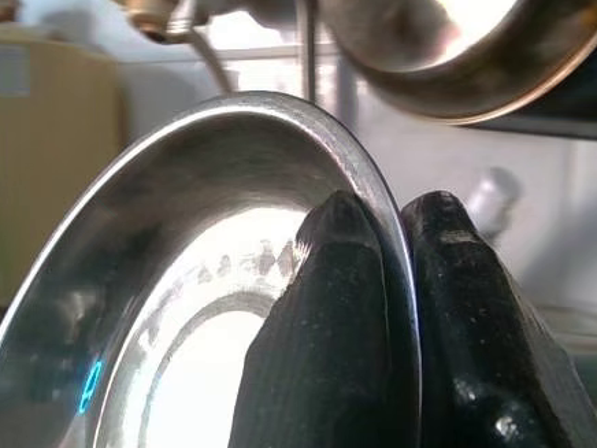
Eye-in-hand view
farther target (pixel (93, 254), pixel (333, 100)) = pixel (333, 100)
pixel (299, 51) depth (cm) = 47.0
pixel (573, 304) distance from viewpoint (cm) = 39.1
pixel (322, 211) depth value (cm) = 8.8
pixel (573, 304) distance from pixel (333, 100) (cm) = 25.6
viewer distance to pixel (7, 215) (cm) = 54.7
